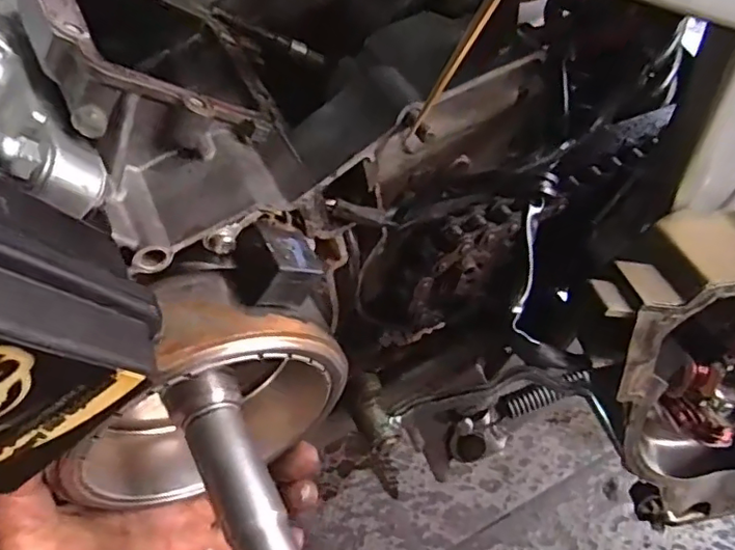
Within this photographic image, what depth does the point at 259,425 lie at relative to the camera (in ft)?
0.942

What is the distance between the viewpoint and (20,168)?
0.186m

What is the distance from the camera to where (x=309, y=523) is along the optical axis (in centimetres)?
61.2

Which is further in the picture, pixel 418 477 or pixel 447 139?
pixel 418 477

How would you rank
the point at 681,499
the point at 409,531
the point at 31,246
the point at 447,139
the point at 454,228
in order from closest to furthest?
the point at 31,246 → the point at 447,139 → the point at 454,228 → the point at 681,499 → the point at 409,531

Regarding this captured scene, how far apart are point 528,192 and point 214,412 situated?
15.1 cm

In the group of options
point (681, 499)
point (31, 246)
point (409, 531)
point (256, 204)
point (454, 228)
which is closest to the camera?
point (31, 246)

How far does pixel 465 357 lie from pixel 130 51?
243 mm

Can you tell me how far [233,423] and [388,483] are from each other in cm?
43.2

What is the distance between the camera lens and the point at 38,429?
0.500 ft

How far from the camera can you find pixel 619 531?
0.573m

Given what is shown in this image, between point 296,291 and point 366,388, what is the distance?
11.8 centimetres

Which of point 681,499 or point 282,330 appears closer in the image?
point 282,330

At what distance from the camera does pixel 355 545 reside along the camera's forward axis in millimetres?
596

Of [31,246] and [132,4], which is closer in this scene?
[31,246]

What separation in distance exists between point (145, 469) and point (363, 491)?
1.322 ft

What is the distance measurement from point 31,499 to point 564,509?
0.527 m

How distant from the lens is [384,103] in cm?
21.2

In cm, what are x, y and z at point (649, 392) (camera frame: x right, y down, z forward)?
(11.4, 4.8, 23.3)

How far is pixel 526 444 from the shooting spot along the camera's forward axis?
0.642m

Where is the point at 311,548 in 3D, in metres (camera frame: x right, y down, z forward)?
(-0.056, 0.280, 0.599)

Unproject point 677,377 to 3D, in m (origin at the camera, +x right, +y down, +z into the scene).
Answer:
(0.136, 0.045, 0.251)

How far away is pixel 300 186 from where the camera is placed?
0.713 ft
